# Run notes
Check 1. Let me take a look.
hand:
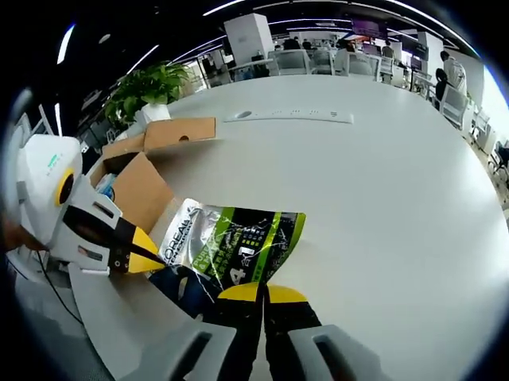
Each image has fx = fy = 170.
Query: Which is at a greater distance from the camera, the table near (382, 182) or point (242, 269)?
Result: The table near (382, 182), I'd say.
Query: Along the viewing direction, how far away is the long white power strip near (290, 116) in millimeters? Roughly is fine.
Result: It's 313 mm away.
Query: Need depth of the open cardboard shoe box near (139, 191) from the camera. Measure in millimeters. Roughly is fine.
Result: The camera is 176 mm from the open cardboard shoe box near (139, 191).
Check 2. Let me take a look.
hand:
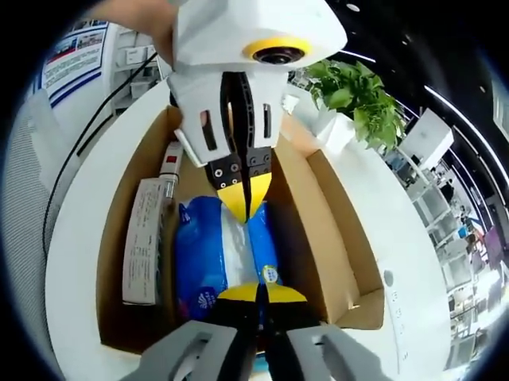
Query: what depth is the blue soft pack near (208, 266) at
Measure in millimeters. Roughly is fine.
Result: Roughly 118 mm from the viewpoint.
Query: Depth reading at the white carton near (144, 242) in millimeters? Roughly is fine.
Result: I'd estimate 105 mm.
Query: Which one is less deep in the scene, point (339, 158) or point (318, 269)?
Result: Point (318, 269) is nearer.
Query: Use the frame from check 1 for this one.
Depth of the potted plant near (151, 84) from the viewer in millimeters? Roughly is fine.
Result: It's 399 mm away.
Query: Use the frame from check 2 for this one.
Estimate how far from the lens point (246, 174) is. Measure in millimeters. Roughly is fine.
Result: 127 mm or so.
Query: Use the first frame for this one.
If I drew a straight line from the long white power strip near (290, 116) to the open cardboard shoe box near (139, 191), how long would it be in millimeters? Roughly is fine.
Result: About 308 mm, straight-line.
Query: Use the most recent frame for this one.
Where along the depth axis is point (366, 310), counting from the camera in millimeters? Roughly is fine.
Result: Its depth is about 111 mm.
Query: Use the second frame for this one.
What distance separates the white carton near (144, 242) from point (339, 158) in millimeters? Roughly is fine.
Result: 533 mm
